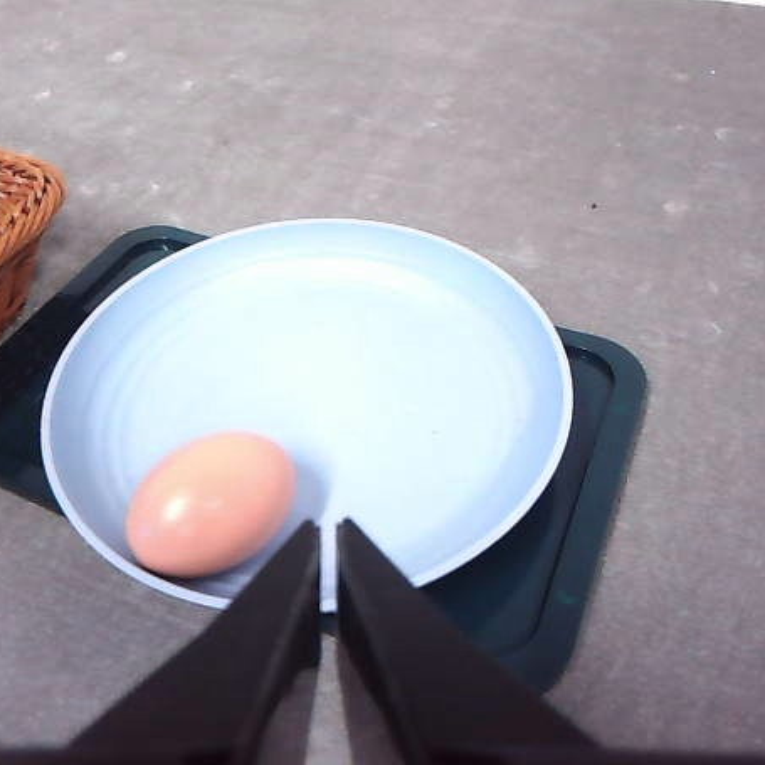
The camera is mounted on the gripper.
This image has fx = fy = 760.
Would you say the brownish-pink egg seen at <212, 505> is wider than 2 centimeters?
Yes.
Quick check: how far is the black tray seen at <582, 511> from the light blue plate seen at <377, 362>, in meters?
Approximately 0.102 meters.
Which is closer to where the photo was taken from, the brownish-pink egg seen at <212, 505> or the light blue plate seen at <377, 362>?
The brownish-pink egg.
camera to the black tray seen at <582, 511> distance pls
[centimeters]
Approximately 26.9 centimeters.
